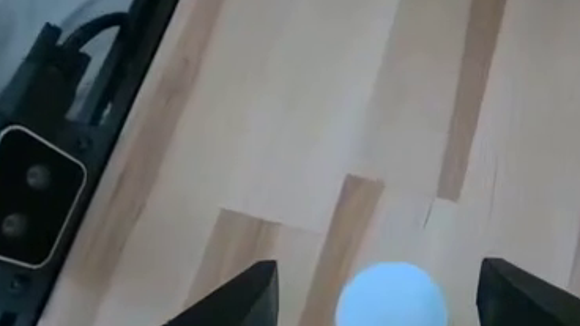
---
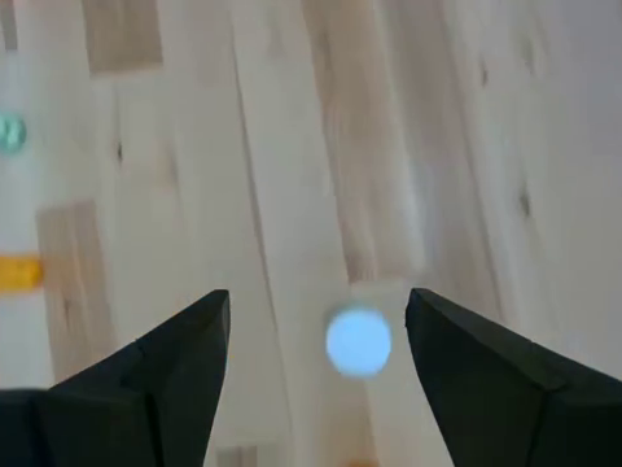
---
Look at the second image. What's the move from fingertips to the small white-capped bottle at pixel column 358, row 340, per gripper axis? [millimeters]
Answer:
20 millimetres to the right, 44 millimetres down, 48 millimetres forward
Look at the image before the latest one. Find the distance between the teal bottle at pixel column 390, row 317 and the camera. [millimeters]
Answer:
approximately 121 millimetres
